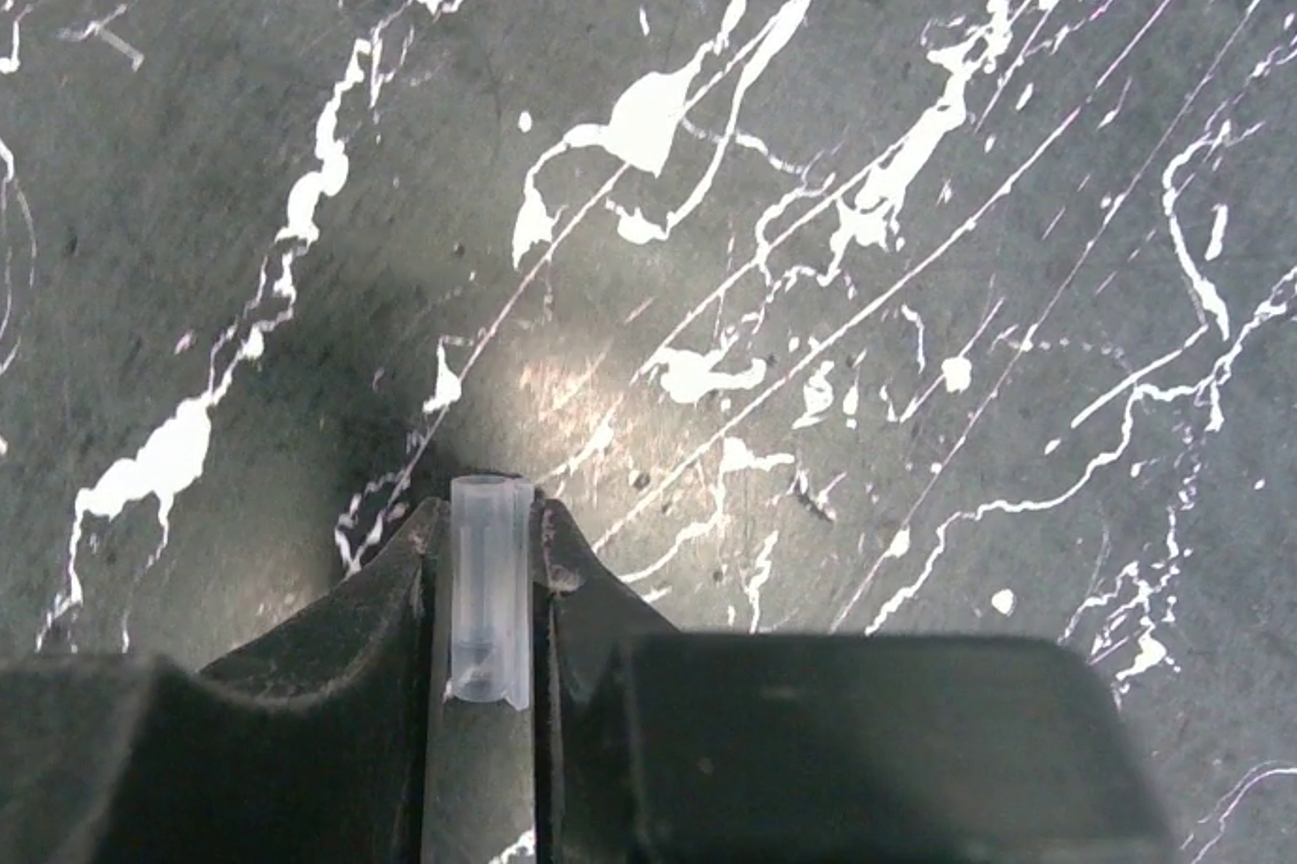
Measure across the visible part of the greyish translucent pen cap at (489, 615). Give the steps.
True size ≈ 4.4 cm
Endpoints: (487, 702), (494, 476)
Size in the image = √((494 − 487)² + (702 − 476)²) = 226 px
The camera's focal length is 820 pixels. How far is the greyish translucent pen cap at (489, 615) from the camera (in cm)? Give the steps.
Depth = focal length × true size ÷ size in the image = 820 × 4.4 ÷ 226 = 16.0 cm
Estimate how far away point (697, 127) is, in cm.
15.4
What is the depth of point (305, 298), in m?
0.148
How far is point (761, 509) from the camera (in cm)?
16.1
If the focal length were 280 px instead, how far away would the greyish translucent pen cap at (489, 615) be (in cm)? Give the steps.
Depth = focal length × true size ÷ size in the image = 280 × 4.4 ÷ 226 = 5.5 cm
